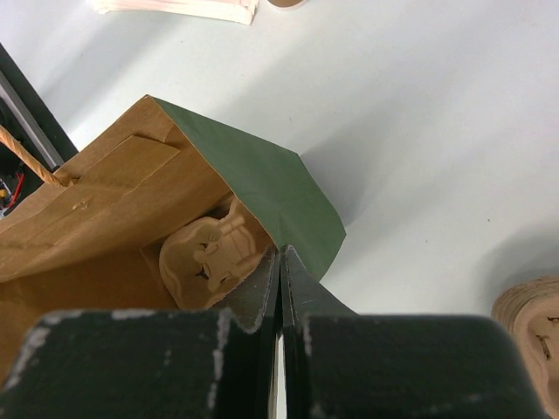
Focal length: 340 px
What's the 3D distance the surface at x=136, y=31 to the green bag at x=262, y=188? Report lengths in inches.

16.3 inches

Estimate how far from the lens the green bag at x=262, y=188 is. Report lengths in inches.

7.6 inches

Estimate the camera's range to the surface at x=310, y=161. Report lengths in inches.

16.3 inches

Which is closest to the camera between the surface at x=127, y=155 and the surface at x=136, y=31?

the surface at x=127, y=155

